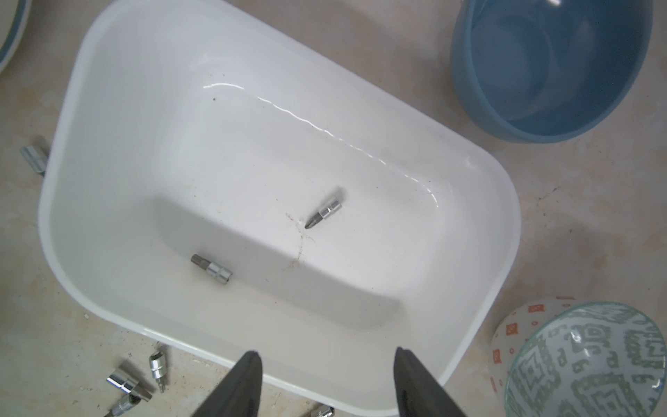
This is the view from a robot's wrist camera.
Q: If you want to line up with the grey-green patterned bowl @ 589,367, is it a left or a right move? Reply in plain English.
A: For alignment with the grey-green patterned bowl @ 589,367, the direction of travel is right.
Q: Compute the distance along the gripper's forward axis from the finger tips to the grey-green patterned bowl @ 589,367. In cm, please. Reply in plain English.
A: Measured along the approach axis, the fingertips are short of the grey-green patterned bowl @ 589,367 by 6.5 centimeters.
